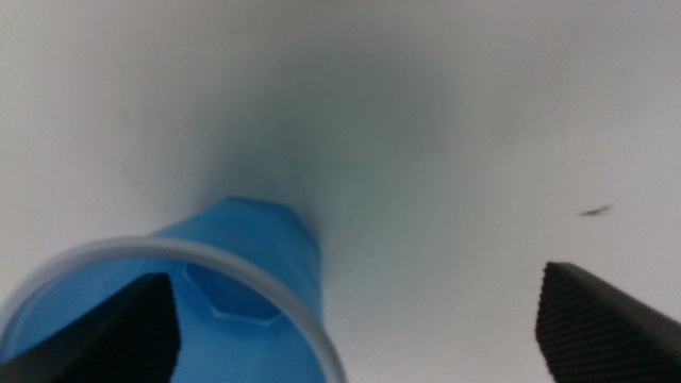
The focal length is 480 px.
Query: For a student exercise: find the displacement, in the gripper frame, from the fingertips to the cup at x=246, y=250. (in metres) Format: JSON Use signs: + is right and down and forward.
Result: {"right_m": -0.035, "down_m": -0.004, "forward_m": 0.031}
